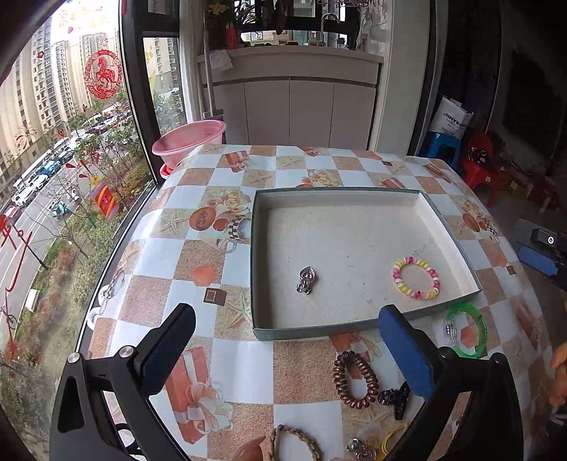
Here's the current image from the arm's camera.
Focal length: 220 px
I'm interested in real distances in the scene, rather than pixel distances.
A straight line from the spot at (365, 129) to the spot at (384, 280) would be 1.465m long.
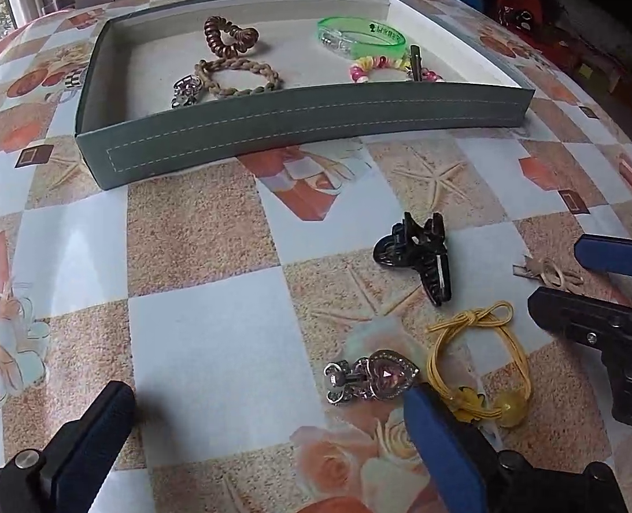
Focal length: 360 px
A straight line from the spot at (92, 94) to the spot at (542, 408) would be 0.278m long.
